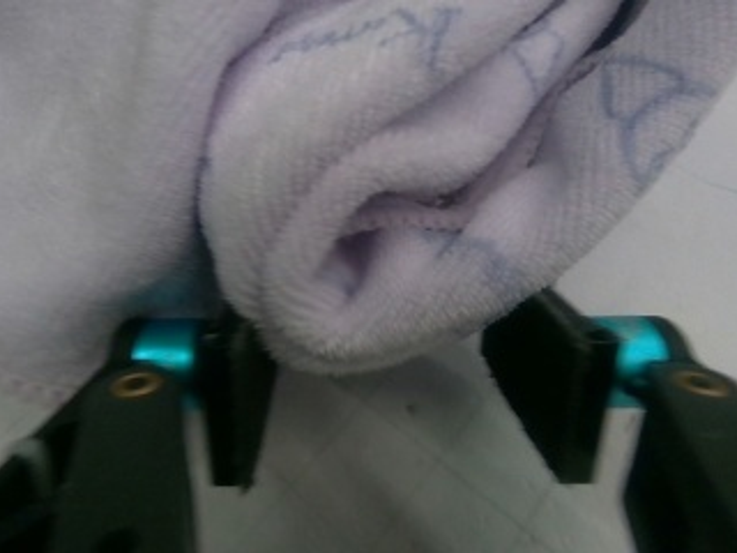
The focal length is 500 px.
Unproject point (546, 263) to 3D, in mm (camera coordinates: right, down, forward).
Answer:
(23, -2, 67)

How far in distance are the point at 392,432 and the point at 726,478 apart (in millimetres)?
63

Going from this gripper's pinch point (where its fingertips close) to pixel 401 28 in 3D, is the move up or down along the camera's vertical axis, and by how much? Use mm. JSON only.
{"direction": "up", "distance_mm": 41}

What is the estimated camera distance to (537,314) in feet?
0.263

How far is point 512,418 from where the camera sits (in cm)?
10.6

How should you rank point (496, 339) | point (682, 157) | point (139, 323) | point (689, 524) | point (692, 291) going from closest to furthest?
point (689, 524)
point (139, 323)
point (496, 339)
point (692, 291)
point (682, 157)

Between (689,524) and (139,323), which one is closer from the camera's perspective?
(689,524)

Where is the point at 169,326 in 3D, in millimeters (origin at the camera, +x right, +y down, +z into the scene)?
(-31, 8, 76)

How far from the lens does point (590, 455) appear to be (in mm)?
74

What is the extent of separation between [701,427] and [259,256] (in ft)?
0.183

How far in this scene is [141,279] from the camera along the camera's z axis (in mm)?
71

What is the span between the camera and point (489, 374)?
112mm

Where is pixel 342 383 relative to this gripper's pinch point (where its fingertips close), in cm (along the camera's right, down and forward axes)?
(-0.6, 1.6, 0.0)

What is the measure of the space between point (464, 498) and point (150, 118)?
0.087m

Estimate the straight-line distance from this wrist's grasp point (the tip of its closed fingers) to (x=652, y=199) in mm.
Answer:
84

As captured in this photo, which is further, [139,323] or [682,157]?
[682,157]

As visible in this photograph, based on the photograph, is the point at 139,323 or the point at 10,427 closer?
the point at 139,323

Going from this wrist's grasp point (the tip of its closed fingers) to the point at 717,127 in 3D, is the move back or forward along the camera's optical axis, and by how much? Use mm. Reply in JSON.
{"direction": "forward", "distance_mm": 39}

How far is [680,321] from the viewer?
11.8 centimetres

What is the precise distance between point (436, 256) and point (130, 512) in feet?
0.153

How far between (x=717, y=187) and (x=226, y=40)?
0.442 ft

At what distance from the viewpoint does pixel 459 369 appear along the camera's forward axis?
11.3 centimetres

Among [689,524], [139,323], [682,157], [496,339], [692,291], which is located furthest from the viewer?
[682,157]

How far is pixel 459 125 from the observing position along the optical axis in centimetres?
6.9

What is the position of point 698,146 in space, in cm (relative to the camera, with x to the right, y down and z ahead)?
(9.3, -3.7, 14.7)

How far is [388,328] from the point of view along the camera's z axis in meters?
0.069
